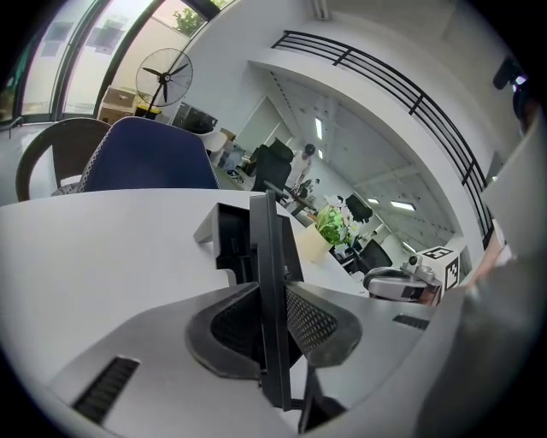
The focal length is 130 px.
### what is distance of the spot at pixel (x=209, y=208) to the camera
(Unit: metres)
0.26 m

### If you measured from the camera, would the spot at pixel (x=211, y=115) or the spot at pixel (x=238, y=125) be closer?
The spot at pixel (x=211, y=115)

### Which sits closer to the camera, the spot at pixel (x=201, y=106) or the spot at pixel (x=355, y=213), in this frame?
The spot at pixel (x=355, y=213)

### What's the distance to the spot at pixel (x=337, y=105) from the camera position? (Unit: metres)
1.96 m

